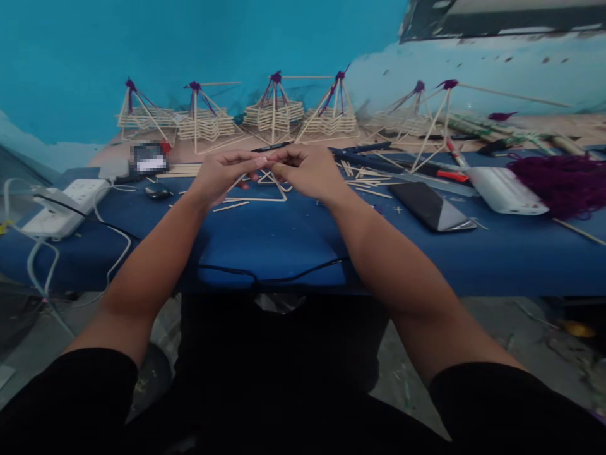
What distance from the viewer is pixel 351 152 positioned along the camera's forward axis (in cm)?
54.7

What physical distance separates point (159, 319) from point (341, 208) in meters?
1.141

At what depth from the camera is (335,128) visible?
0.588 m

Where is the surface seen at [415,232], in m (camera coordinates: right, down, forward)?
(0.189, 0.012, 0.434)

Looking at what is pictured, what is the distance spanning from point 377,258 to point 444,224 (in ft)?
0.648

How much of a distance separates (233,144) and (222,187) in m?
0.375

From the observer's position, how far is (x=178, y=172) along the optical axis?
1.432 ft

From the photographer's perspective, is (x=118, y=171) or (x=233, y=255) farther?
(x=118, y=171)

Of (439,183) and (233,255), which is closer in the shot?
(233,255)

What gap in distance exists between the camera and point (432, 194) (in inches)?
19.94

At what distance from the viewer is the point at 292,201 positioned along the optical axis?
41.8cm

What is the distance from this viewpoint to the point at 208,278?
32.9cm

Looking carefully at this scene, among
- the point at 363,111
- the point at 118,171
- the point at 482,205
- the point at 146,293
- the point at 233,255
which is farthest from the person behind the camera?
the point at 363,111

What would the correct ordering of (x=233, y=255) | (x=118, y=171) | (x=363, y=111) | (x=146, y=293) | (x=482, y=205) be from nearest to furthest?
(x=146, y=293) < (x=233, y=255) < (x=118, y=171) < (x=482, y=205) < (x=363, y=111)

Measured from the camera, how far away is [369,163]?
532 millimetres

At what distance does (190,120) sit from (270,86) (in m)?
0.231

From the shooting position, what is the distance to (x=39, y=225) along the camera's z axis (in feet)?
0.829

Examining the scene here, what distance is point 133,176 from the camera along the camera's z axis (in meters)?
0.396

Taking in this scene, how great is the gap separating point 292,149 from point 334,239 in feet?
0.658

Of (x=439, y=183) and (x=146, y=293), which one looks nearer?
(x=146, y=293)

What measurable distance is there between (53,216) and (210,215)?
0.983 feet

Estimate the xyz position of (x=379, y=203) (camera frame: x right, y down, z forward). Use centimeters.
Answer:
(14.1, -6.2, 45.9)

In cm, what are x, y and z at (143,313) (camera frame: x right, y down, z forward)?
(-21.0, 15.5, 22.6)
